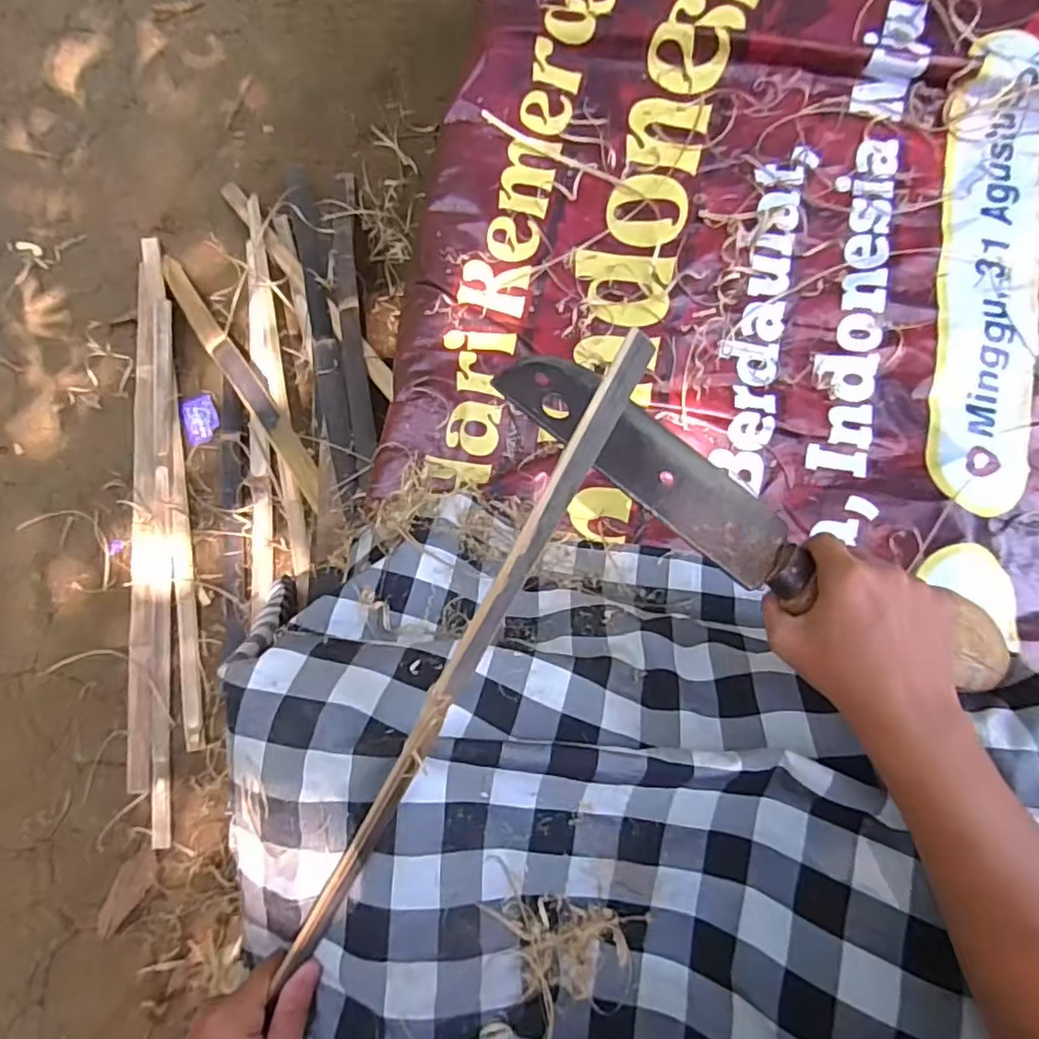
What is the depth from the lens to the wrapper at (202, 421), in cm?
107.5
